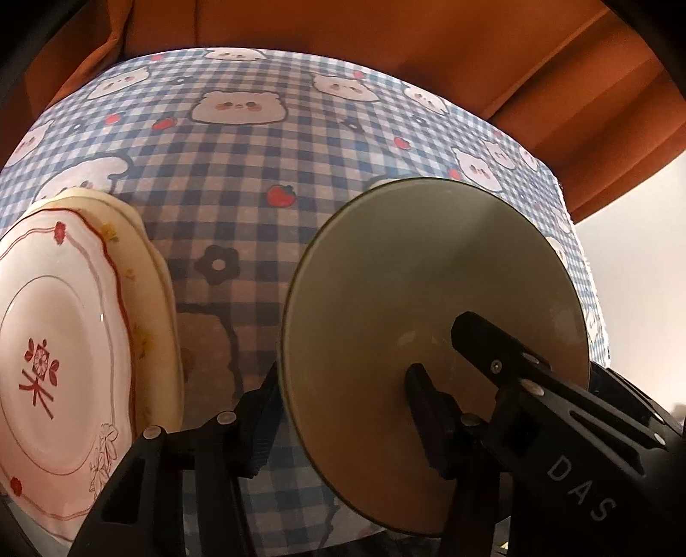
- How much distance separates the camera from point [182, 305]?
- approximately 0.136 m
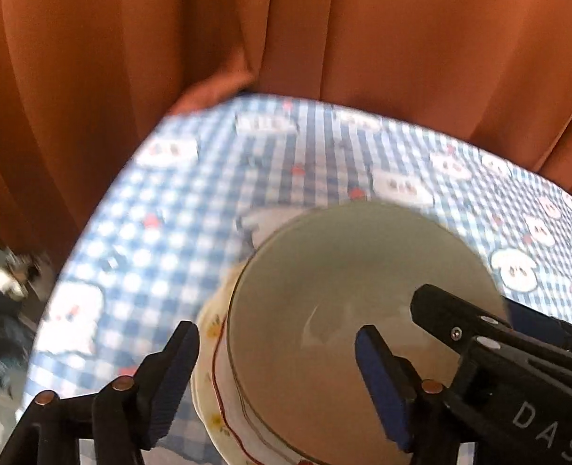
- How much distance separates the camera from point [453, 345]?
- approximately 0.091 m
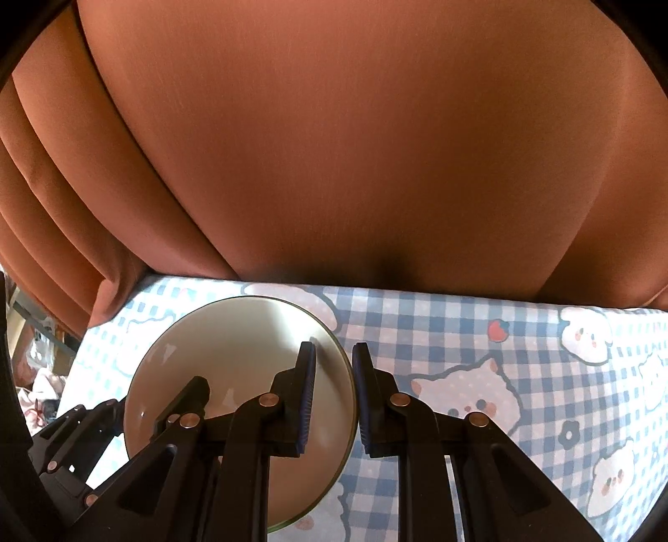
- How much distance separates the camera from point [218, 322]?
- approximately 0.138 m
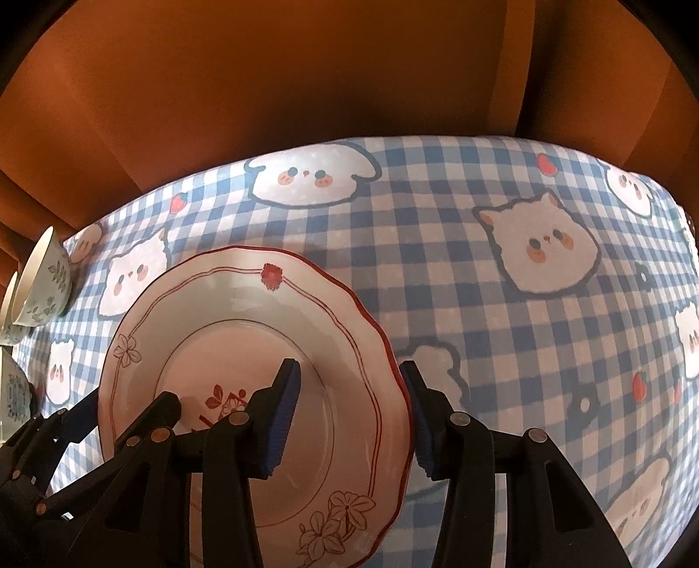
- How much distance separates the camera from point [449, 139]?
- approximately 0.178 m
